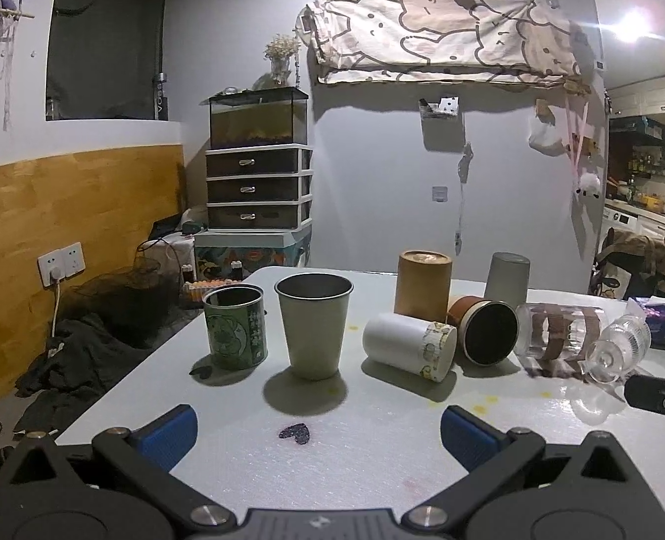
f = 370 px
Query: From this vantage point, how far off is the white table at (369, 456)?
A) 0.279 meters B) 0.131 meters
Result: A) 0.279 meters
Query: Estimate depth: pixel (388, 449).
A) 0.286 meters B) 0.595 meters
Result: A) 0.286 meters
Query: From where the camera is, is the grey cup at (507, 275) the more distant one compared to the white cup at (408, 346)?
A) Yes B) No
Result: A) Yes
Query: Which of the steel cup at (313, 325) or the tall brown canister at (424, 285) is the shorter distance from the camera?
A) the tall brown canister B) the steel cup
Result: B) the steel cup
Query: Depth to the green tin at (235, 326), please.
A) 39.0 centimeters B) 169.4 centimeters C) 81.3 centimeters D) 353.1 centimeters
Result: A) 39.0 centimeters
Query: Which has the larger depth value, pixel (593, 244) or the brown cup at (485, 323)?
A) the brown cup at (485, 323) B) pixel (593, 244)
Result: B) pixel (593, 244)
